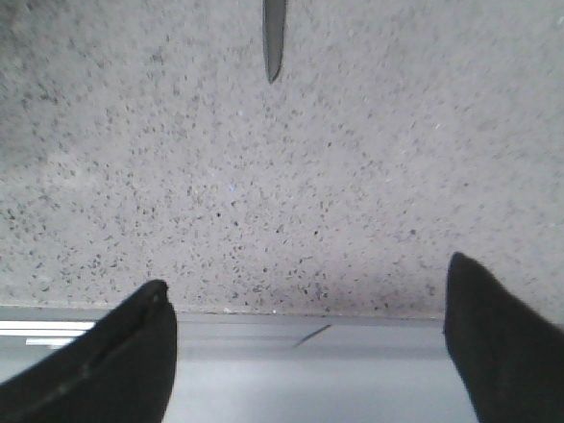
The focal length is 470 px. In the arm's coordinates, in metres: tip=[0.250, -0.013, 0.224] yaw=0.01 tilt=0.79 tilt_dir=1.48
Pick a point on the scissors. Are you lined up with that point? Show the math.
Scissors: pixel (272, 21)
Where the gripper would land if lowered straight down: (290, 352)
Offset right in the image ~ -0.012 m
Offset up in the image ~ 0.194 m
Image right, in the arm's axes = (cos(yaw), sin(yaw)) = (cos(0.01), sin(0.01)) = (1.000, 0.010)
Image up, in the arm's axes = (-sin(yaw), cos(yaw)) = (-0.010, 1.000)
Move = offset right * image right + offset up * image up = -0.012 * (1.000, 0.010) + 0.194 * (-0.010, 1.000) = (-0.014, 0.194) m
Goal = tip + move = (0.250, -0.013) + (-0.014, 0.194) = (0.236, 0.181) m
Distance to move = sqrt((-0.014)**2 + 0.194**2) = 0.195 m
Lined up (within 0.02 m)? 0.195 >= 0.02, so no
